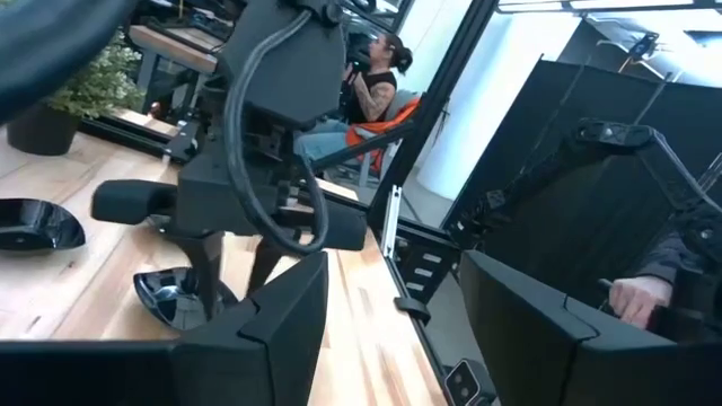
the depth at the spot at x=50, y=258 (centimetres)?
36.3

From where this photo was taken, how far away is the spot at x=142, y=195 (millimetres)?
251

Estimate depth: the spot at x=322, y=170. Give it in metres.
0.716

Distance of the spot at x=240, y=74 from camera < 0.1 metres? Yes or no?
No.

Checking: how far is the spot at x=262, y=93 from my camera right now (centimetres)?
19.8

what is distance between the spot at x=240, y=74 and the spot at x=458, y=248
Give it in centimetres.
77.1

